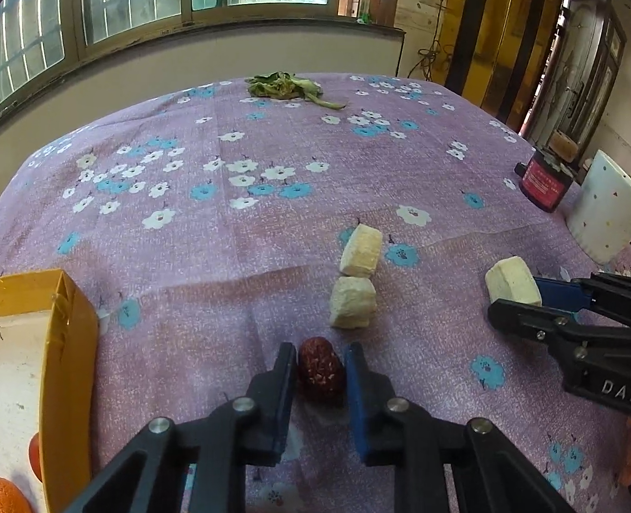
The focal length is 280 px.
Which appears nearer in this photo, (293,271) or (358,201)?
(293,271)

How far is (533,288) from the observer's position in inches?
4.87

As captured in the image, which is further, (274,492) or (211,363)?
(211,363)

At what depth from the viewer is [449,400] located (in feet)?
0.37

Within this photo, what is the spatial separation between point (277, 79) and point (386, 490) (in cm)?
44.3

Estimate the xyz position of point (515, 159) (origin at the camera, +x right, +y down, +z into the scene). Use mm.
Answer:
(283, -144, 308)

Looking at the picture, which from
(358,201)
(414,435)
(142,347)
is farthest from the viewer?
(358,201)

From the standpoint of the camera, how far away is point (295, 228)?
0.582 feet

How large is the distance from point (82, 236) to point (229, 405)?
0.20 meters

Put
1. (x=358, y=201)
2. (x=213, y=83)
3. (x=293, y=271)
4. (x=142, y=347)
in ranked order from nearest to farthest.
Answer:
(x=142, y=347) → (x=293, y=271) → (x=358, y=201) → (x=213, y=83)

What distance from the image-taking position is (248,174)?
0.22 metres

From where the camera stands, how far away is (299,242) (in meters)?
0.17

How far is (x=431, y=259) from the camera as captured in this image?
0.556ft

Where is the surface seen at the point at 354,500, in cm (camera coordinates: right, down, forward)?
(1.6, 10.1, 8.2)

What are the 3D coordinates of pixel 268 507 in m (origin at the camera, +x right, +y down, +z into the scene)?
(-0.019, 0.099, 0.076)

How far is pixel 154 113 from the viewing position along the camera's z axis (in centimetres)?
32.0

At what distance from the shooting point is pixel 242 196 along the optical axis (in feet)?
0.65

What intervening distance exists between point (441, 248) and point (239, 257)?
13.1 cm

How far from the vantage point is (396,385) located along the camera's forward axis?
0.12m

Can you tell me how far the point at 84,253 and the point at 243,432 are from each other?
18.8 cm

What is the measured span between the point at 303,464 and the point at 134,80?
1180mm

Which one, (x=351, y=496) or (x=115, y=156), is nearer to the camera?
(x=351, y=496)

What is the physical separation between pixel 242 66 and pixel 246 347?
110.8cm
